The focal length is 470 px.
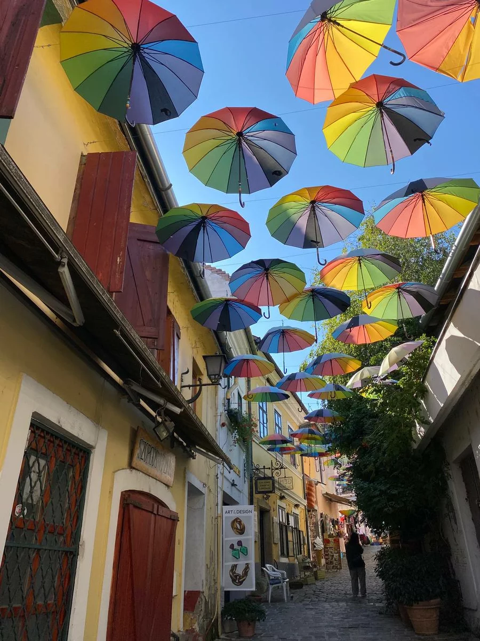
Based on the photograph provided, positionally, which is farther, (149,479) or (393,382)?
(393,382)

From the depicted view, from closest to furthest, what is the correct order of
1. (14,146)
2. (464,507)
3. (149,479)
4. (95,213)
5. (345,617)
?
1. (14,146)
2. (95,213)
3. (149,479)
4. (464,507)
5. (345,617)

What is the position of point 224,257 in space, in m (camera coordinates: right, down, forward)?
(-0.21, -0.89, 6.64)

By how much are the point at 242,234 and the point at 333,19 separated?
2.74m

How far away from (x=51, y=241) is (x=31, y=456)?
1.72m

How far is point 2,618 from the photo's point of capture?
10.4 feet

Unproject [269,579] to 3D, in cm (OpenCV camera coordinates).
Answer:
(86, 752, 1376)

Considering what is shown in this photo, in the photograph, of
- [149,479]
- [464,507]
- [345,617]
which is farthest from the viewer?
[345,617]

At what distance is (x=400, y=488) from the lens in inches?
376

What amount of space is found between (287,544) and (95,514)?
53.3ft

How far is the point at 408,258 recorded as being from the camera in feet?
40.5

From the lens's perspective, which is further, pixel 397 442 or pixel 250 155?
pixel 397 442

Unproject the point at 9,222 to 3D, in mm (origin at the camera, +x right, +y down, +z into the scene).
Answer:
(-1374, -583, 2822)

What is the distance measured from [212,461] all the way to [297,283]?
4738mm

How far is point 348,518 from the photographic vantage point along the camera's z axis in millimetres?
40312

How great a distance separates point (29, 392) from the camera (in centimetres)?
347

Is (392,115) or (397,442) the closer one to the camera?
(392,115)

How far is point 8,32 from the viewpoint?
10.3ft

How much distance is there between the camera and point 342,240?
22.2 feet

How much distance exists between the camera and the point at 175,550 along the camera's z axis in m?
7.24

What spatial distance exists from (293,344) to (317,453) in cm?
1153

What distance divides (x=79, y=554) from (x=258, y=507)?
479 inches

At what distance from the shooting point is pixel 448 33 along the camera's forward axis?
3896 millimetres
